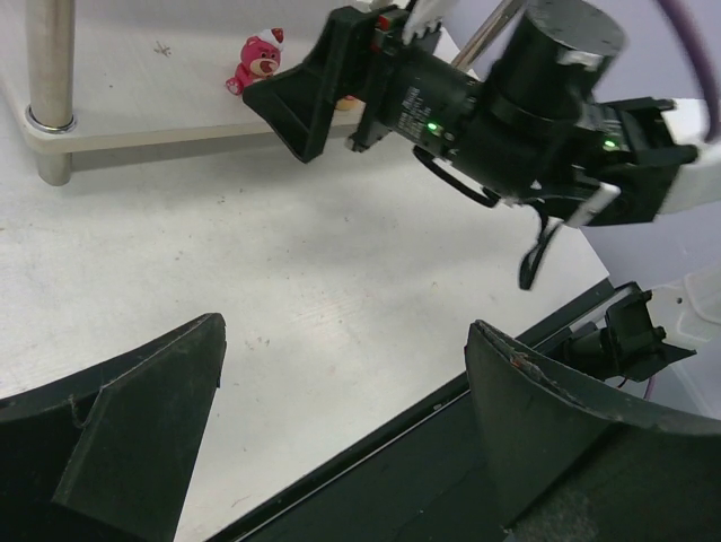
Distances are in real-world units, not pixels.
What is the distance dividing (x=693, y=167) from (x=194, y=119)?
371mm

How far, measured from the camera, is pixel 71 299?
32.9 centimetres

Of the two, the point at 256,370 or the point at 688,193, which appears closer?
the point at 688,193

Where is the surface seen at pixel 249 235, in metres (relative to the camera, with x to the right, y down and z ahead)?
(-0.109, -0.035, 0.437)

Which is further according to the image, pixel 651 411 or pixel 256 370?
pixel 256 370

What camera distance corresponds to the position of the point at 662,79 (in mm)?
703

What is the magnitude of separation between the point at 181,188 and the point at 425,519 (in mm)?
380

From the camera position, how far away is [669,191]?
0.275m

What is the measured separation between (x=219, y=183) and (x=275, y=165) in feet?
0.246

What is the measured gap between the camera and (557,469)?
0.263ft

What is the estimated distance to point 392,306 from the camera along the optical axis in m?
0.489

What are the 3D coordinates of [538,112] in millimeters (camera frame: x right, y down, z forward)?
(97, -86, 241)

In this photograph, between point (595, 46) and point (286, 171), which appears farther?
point (286, 171)

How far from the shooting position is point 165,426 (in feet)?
0.344

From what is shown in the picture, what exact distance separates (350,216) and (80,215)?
0.887 feet

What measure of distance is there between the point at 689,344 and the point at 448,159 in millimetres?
365

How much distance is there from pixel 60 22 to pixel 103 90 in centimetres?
10.1

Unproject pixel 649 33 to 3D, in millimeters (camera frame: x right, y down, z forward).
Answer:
(459, -377, 702)

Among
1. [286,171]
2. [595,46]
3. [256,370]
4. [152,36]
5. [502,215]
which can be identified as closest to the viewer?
[595,46]

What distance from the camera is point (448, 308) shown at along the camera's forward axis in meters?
0.534

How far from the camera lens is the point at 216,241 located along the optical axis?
41.5 centimetres

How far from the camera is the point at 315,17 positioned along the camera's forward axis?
0.554m

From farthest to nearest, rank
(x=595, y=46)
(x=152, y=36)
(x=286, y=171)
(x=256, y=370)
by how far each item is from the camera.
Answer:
(x=286, y=171)
(x=152, y=36)
(x=256, y=370)
(x=595, y=46)
